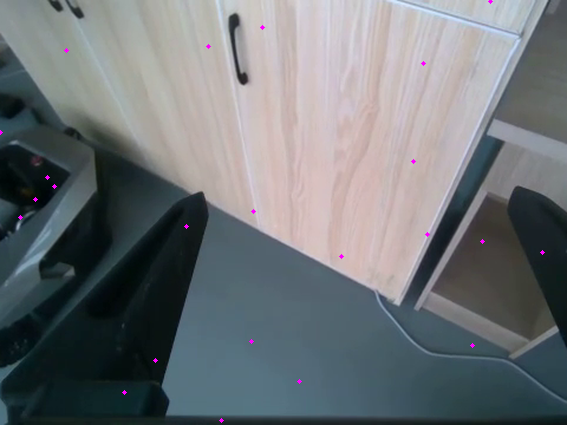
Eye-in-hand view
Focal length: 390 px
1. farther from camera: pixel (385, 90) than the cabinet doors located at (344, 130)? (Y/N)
N
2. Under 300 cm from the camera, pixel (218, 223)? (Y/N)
Y
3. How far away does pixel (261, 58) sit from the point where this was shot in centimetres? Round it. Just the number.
65
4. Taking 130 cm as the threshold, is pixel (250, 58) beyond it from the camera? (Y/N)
N
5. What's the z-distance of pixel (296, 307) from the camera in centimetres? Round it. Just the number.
108
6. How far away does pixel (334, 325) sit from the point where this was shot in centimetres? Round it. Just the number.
104
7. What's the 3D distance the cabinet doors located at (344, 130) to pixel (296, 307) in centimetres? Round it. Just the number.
58
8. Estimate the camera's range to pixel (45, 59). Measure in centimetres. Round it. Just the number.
105
